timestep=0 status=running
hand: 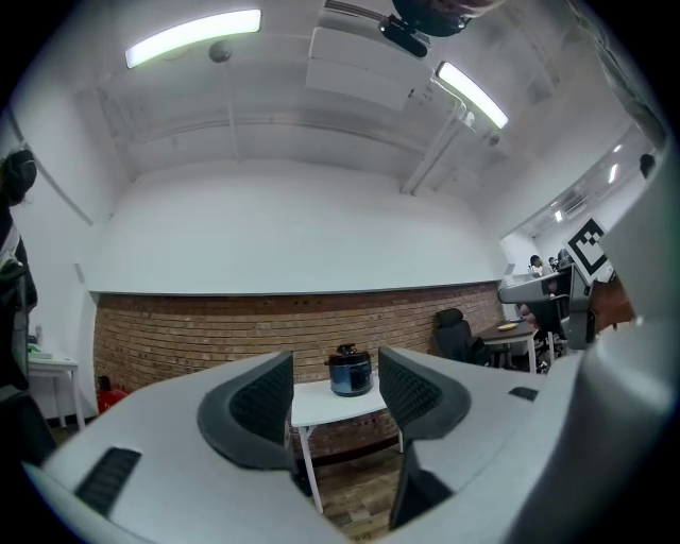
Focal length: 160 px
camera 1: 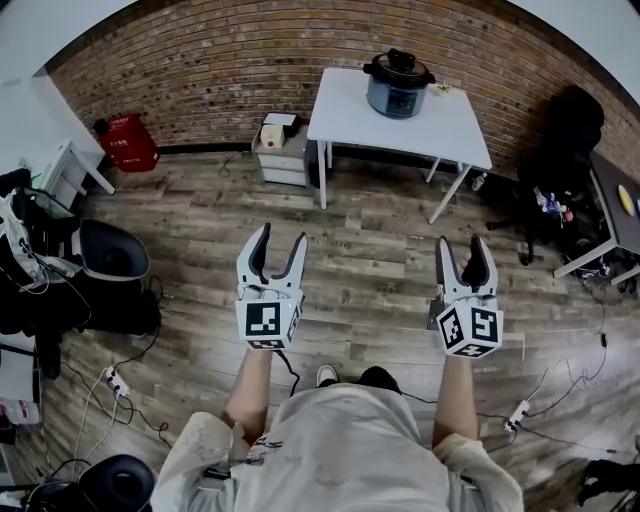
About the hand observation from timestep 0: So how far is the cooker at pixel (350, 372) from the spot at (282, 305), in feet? 2.4 feet.
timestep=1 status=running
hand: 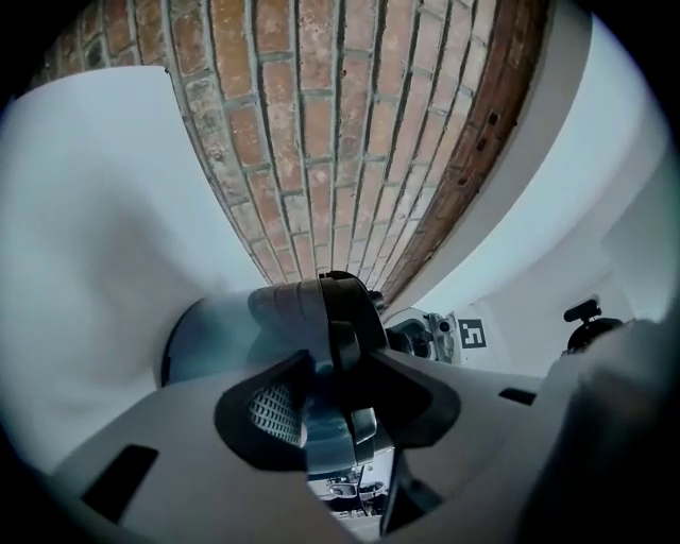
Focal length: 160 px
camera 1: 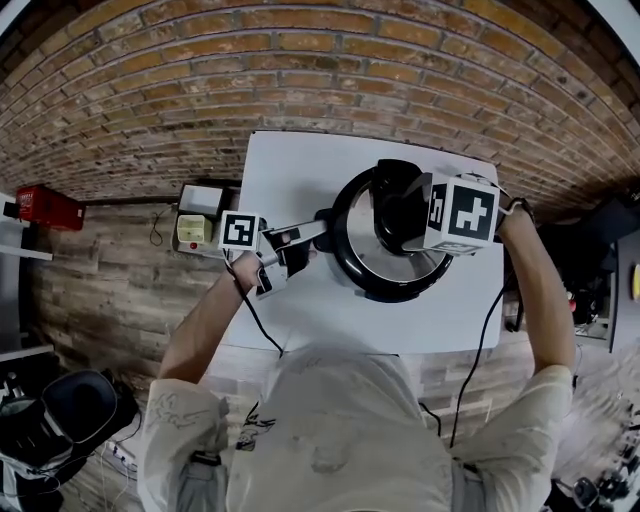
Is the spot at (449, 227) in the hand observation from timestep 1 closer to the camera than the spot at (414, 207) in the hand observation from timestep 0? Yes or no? Yes.
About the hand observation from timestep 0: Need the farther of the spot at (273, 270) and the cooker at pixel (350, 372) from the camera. The spot at (273, 270).
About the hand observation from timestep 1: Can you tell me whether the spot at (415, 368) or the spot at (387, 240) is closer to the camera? The spot at (415, 368).
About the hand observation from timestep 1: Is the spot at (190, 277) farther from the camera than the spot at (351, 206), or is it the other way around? The spot at (351, 206).
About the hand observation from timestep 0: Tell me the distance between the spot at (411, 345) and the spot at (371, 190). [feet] 5.9 feet.
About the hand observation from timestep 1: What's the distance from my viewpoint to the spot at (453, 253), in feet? 1.6 feet.
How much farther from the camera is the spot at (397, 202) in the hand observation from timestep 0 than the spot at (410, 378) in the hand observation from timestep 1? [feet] 6.0 feet.
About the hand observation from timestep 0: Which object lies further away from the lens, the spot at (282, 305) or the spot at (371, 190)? The spot at (371, 190).
